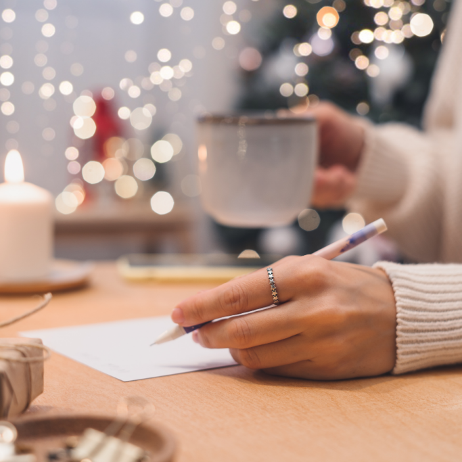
**The spot at (22, 379) nearer to the lens than the pen?
A) No
B) Yes**
B) Yes

**Identify the one closer to the camera: the ceramic plate under candle at (40, 285) or the white paper card at (132, 349).
A) the ceramic plate under candle
B) the white paper card**
B) the white paper card

**Tell me: the white pillar candle at (15, 227) or the white mug at (256, 168), which is nearer the camera?
A) the white pillar candle
B) the white mug**
B) the white mug

**Distance of the spot at (408, 324) from the lens?
A) 162 cm
B) 97 cm
C) 269 cm
D) 58 cm**
D) 58 cm

**For the log: distance between the white paper card at (132, 349) and the white mug at (256, 168)?
A) 8 cm
B) 16 cm**
B) 16 cm

**Looking at this photo, is the spot at (302, 147) farther from the camera than the spot at (334, 282)?
A) Yes
B) No**
A) Yes

**Roughly how far is the white pillar candle at (15, 227) from the pen at (322, 253) in the actual scene?
A) 11 cm
B) 33 cm
C) 15 cm
D) 23 cm**
B) 33 cm

